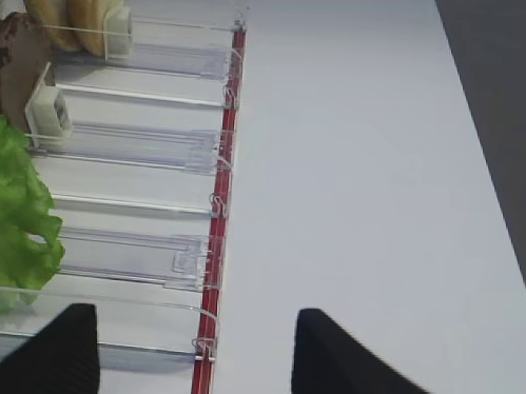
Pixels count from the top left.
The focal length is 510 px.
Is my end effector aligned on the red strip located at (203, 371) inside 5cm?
no
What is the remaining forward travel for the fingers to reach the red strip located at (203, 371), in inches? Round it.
5
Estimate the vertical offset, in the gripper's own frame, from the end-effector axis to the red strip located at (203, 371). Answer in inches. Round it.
down: 5
